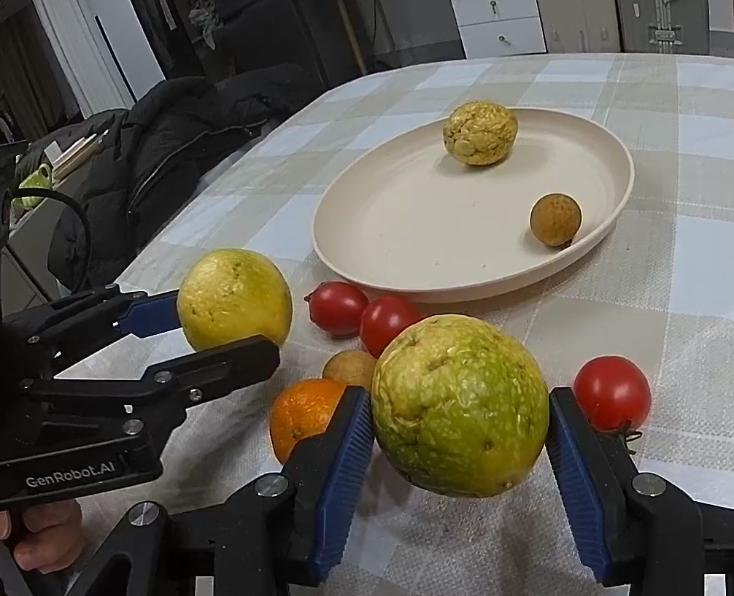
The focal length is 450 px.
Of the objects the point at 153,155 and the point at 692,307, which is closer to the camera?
the point at 692,307

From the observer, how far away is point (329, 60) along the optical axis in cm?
269.1

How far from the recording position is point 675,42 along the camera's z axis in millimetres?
1493

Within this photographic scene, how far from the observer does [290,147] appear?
52.6cm

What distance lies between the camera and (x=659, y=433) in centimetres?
14.4

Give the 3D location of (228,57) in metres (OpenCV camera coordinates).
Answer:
(-1.109, -1.741, 2.887)

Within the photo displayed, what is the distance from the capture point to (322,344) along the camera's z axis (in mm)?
256

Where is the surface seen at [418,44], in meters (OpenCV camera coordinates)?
(0.301, -1.847, 2.892)

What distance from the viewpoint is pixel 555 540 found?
0.444ft

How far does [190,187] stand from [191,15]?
284.9 cm

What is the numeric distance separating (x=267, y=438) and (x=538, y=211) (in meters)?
0.19

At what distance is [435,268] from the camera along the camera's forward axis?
0.26 meters

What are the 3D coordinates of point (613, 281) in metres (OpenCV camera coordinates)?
(0.127, -0.008, 0.207)

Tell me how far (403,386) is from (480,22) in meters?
2.42

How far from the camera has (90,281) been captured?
0.76 meters

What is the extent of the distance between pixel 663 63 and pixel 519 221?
35.8cm

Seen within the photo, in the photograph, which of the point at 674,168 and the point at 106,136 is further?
the point at 106,136

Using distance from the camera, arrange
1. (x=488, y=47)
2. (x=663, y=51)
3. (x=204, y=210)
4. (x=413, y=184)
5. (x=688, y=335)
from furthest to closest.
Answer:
(x=488, y=47) → (x=663, y=51) → (x=204, y=210) → (x=413, y=184) → (x=688, y=335)

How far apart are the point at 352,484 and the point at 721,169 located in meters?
0.31

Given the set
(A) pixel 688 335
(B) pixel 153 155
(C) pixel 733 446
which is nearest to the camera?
(C) pixel 733 446

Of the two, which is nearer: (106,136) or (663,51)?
(106,136)

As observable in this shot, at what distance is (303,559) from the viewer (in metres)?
0.07

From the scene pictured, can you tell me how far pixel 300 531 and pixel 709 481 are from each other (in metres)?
0.15
